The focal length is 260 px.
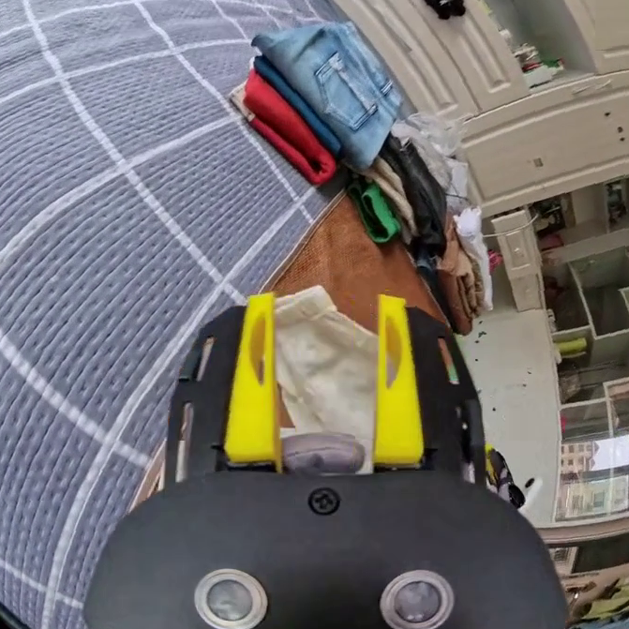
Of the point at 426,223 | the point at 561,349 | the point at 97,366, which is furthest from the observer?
the point at 561,349

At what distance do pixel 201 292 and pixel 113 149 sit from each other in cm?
25.5

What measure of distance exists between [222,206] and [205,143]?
12.8cm

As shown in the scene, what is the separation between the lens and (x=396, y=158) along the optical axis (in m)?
0.655

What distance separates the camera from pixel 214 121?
39.6 centimetres

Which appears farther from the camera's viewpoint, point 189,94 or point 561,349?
point 561,349

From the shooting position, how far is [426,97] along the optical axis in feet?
3.557

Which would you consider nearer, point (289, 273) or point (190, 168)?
point (190, 168)

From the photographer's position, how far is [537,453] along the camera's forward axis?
1281mm

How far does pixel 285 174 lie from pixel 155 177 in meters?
0.281

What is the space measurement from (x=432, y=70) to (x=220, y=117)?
4.398 feet

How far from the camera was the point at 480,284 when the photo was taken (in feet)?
2.990

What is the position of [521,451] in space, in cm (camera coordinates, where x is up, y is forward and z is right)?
(-100.8, 137.6, 145.8)

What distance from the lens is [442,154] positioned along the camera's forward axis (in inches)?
44.74

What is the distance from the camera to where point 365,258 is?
26.54 inches

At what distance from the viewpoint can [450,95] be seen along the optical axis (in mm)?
1017

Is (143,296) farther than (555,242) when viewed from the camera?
No

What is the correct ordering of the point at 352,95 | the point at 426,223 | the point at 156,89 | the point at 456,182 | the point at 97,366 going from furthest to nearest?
the point at 456,182 → the point at 426,223 → the point at 352,95 → the point at 156,89 → the point at 97,366

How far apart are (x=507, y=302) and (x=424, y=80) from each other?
204.6 centimetres

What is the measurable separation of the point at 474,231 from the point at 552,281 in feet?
7.252

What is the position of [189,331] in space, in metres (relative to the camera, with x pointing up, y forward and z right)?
(-0.024, 0.331, -0.167)

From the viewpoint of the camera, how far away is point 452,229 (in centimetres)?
95.9

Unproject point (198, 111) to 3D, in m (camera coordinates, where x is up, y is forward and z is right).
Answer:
(0.372, 0.373, -0.222)
